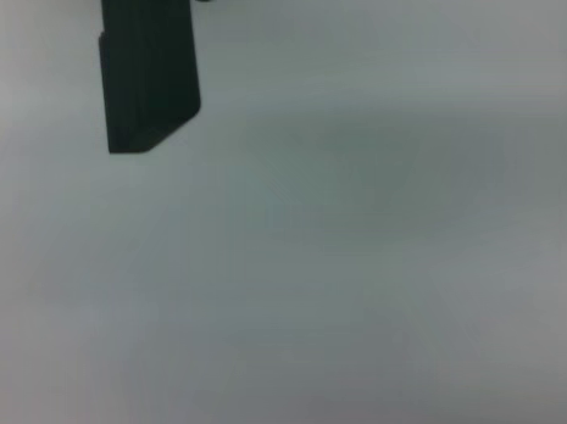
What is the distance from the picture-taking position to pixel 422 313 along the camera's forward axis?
234 millimetres

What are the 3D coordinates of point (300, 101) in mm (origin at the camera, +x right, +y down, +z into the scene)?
(6, -40, 265)

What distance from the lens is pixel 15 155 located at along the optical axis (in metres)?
0.238

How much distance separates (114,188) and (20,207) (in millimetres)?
29

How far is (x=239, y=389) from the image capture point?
0.215m

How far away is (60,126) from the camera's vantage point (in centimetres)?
24.6

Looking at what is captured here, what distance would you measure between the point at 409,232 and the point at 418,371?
4.6cm

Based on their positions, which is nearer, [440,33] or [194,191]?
[194,191]

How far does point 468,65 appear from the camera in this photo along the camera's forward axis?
285 mm

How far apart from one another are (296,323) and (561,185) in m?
0.110

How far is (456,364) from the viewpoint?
22.8 cm

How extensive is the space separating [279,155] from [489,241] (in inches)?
2.97

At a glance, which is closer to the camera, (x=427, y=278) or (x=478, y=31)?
(x=427, y=278)

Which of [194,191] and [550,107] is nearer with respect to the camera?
[194,191]

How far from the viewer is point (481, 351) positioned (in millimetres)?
231

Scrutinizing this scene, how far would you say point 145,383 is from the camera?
21.2 cm

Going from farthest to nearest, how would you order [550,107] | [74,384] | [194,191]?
[550,107] > [194,191] > [74,384]

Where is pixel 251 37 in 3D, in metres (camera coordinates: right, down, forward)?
(-0.012, -0.066, 0.276)

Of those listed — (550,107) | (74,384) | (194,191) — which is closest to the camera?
(74,384)

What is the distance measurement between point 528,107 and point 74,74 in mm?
166

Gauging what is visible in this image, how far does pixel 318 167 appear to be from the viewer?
0.254 meters

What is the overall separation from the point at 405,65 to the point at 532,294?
0.096 meters

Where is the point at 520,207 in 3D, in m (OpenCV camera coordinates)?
(0.081, -0.002, 0.258)
